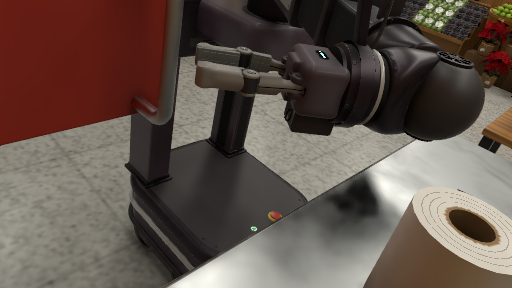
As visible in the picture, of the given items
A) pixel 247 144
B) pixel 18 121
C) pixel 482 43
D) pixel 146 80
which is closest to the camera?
pixel 18 121

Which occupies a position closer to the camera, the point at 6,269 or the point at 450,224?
the point at 450,224

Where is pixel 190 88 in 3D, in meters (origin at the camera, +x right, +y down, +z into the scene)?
(-0.436, -0.370, 2.502)

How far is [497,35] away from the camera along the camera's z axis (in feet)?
13.043

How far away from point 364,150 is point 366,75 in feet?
6.875

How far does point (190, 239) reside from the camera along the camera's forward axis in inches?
42.02

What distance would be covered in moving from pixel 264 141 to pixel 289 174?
304 mm

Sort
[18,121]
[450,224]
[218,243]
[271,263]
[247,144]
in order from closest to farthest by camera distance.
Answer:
1. [450,224]
2. [271,263]
3. [18,121]
4. [218,243]
5. [247,144]

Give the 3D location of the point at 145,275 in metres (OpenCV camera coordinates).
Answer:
(-0.366, 0.436, 1.245)

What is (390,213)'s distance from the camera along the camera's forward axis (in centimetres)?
30.8

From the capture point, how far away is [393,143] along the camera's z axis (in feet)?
8.027

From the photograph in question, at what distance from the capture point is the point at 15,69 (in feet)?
0.788

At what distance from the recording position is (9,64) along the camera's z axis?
0.236 metres

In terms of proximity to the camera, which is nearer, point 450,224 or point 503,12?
point 450,224

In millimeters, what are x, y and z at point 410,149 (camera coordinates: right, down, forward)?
(170, 6, 413)

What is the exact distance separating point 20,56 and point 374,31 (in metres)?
0.315

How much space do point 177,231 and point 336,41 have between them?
2.630 ft

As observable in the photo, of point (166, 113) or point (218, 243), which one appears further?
point (218, 243)

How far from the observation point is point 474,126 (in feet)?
9.850

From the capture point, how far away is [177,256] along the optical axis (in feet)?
3.673

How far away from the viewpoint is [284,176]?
6.177 feet

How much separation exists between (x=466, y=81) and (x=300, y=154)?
1.805m

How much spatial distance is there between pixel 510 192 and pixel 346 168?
1.709 m
